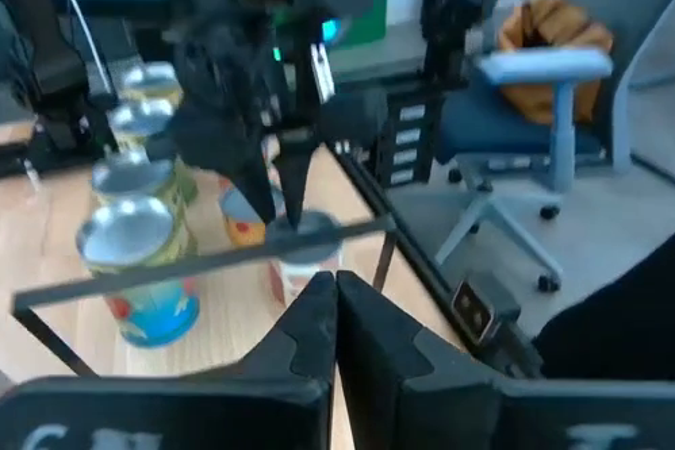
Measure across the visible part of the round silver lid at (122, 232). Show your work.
Actual size: about 6.4 cm
Endpoints: (77, 244), (172, 220)
Size in the image = sqrt((172 - 77)^2 + (244 - 220)^2) = 98 px
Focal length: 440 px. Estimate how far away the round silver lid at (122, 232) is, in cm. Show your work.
Distance from the camera = focal length * actual size / size in the image = 440 * 6.4 / 98 = 28.7 cm
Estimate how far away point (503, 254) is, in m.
1.539
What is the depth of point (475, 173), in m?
1.251
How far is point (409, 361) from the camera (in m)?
0.062
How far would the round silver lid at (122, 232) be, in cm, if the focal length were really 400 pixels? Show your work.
Distance from the camera = focal length * actual size / size in the image = 400 * 6.4 / 98 = 26.1 cm
